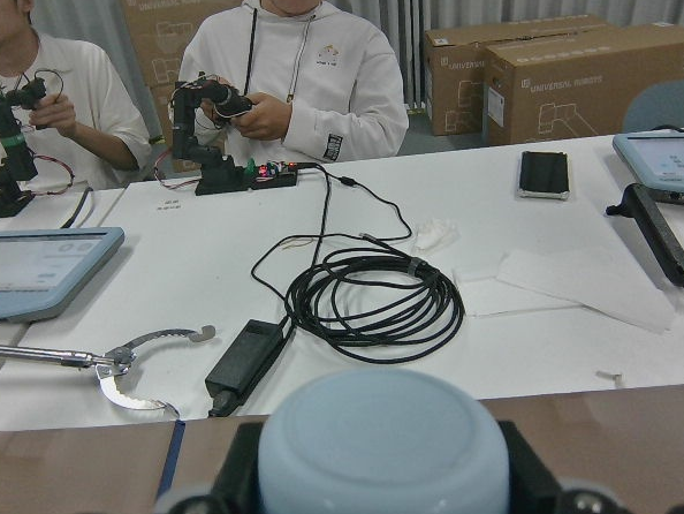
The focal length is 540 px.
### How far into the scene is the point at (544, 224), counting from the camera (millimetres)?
828 mm.

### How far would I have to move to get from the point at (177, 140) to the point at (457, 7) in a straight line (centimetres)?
248.2 cm.

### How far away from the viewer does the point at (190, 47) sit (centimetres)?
134.6 cm.

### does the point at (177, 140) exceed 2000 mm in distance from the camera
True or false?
False.

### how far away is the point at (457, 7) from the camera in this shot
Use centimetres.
299.1 cm.

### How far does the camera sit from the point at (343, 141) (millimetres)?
1238 mm.

